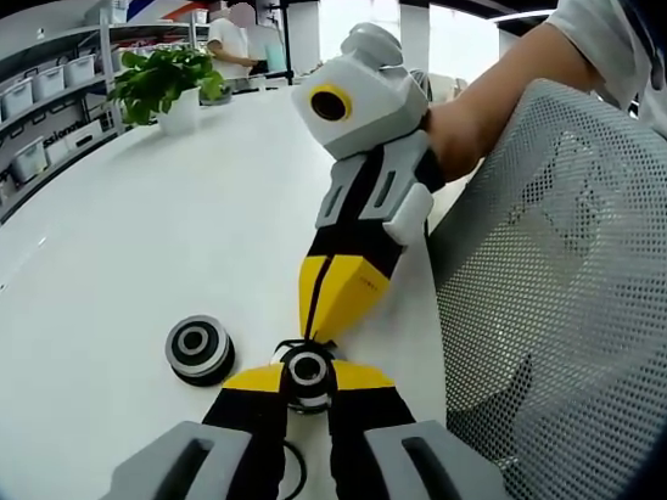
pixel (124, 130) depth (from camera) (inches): 63.5
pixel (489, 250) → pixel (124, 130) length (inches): 107.8
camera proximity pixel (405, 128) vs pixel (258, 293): pixel (405, 128)
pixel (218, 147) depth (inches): 17.6
